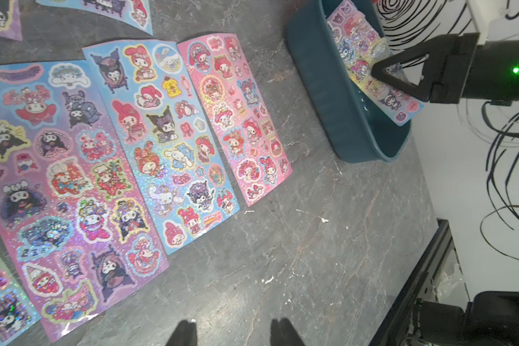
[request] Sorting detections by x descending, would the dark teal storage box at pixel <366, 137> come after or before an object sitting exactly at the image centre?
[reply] before
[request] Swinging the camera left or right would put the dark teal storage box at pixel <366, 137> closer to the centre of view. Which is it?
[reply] right
